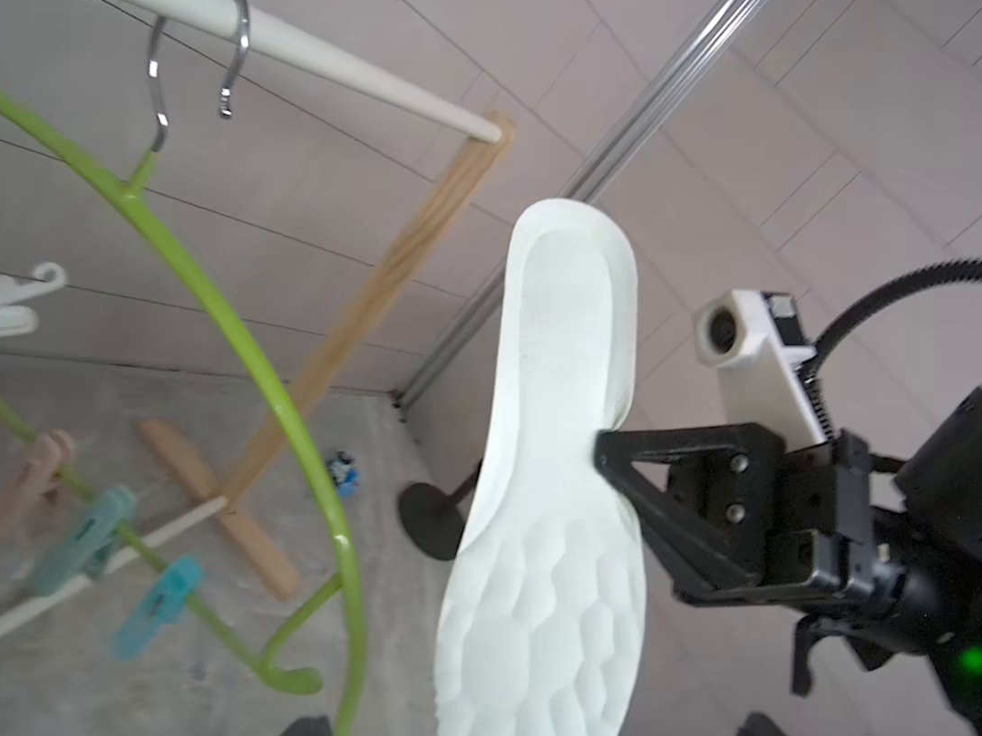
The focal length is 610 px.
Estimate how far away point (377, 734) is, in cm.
58.5
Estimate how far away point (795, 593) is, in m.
0.248
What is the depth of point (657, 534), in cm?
26.0
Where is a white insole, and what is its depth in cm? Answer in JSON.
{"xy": [541, 622], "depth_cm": 23.1}
